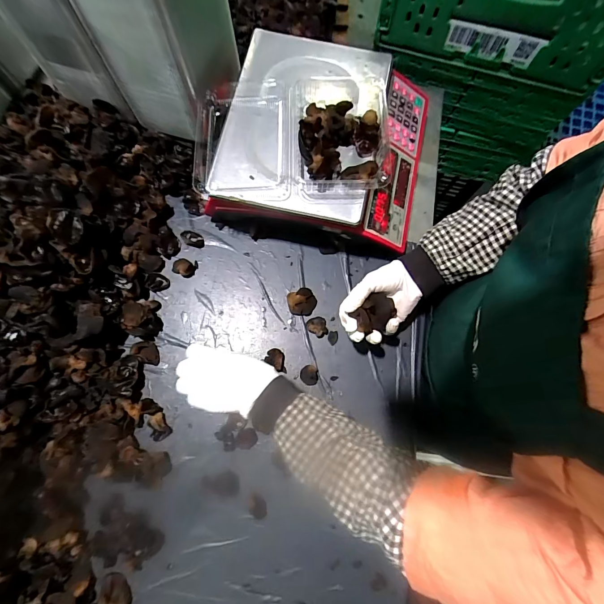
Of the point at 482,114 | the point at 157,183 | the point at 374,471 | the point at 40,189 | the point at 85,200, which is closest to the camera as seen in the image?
the point at 374,471

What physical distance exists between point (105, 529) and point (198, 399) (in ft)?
0.790

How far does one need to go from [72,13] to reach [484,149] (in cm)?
77.6

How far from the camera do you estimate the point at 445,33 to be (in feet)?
1.853

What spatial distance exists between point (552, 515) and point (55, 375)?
1.880ft

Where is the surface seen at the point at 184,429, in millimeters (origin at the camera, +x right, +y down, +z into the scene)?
(-175, 189, 496)

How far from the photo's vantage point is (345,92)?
506 mm

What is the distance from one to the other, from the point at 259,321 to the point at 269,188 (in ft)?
0.662

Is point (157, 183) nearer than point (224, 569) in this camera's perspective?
No

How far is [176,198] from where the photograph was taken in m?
0.581

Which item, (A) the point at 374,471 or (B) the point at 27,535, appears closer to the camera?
(A) the point at 374,471

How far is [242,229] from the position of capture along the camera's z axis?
22.34 inches

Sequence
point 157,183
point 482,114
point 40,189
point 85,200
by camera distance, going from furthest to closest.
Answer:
point 482,114
point 157,183
point 85,200
point 40,189

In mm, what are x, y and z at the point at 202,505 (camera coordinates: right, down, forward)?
(-142, 290, 474)

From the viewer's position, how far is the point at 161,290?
1.786 ft

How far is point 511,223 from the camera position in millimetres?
401

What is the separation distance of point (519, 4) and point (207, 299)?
65.2cm

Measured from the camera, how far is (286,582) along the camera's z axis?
0.451 meters

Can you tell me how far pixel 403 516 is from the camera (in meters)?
0.298

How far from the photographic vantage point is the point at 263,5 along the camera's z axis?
787 millimetres

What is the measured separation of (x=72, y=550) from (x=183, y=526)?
0.148m

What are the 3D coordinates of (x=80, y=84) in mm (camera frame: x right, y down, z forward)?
(-349, -343, 525)

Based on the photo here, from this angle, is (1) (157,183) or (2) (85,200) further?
(1) (157,183)
